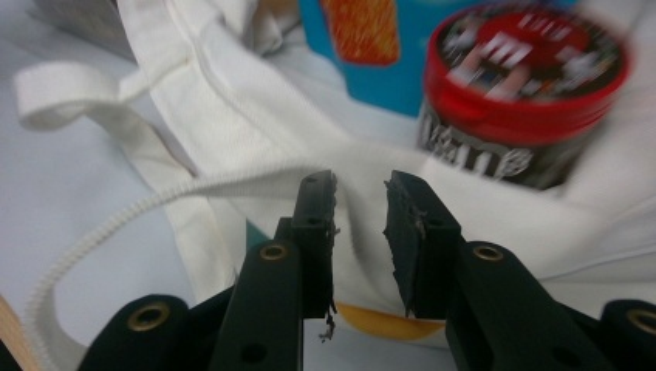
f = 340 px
Q: how far away is the surface at [540, 107] from the camera in this shot
A: 10.0 cm.
Q: In this picture, how far from the camera is the blue snack pouch at [364, 31]?
A: 17.9 cm.
Q: Along the viewing direction, how far away is the red-lidded jar at [519, 85]?
A: 10.4 cm.
Q: The surface at [375, 31] nearer to the lens than the surface at [429, 84]? True or false?
A: False.
Q: Tell me the distance from the viewpoint to the surface at [466, 326].
A: 6.4 cm.
